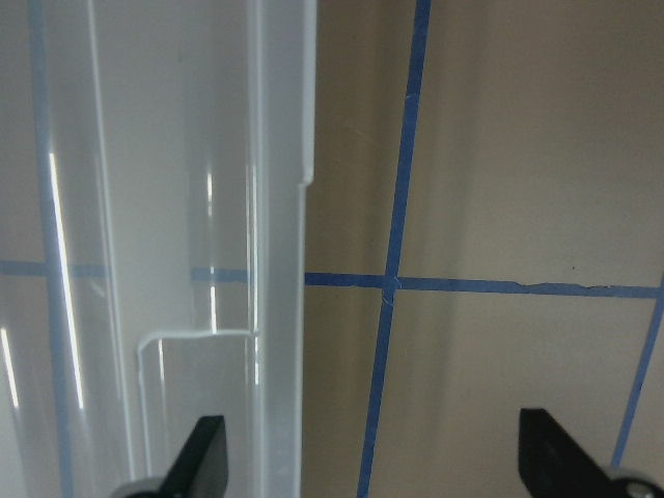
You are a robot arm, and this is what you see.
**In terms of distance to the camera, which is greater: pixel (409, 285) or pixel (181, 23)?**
Pixel (409, 285).

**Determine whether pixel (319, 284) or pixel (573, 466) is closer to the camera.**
Pixel (573, 466).

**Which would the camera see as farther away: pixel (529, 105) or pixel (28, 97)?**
Pixel (529, 105).

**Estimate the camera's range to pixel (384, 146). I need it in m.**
0.338 m.

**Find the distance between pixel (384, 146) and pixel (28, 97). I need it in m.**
0.231 m.

